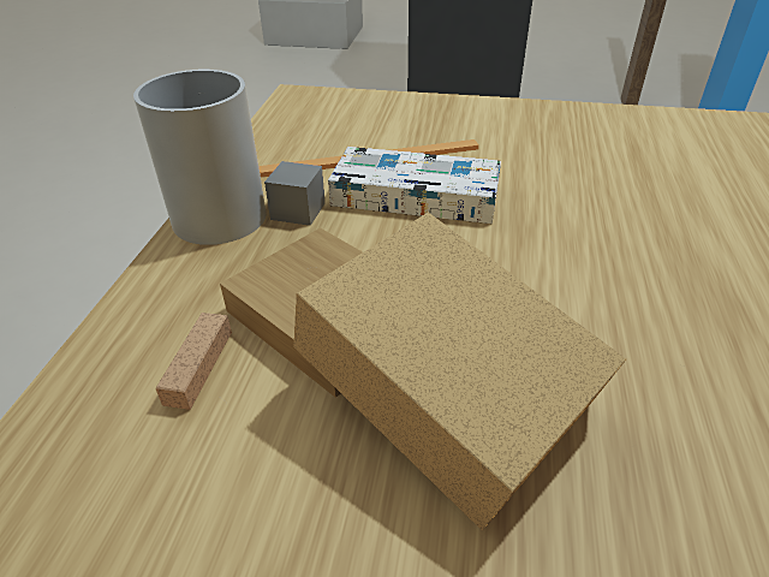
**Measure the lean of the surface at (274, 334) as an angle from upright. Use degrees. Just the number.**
1

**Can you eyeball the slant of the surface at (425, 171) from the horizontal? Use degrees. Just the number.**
0

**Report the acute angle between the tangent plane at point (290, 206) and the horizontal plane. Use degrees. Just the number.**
90

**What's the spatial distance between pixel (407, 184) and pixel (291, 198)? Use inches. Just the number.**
3.6

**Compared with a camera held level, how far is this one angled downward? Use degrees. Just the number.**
40

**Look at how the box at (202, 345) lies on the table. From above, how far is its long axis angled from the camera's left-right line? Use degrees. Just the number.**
80

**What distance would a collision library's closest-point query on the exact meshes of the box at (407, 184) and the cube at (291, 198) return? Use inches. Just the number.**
0.2

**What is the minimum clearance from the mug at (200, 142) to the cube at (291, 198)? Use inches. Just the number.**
0.2

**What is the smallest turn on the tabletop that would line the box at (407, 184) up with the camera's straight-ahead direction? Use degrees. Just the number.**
77

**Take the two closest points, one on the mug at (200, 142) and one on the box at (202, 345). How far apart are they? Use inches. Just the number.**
3.7

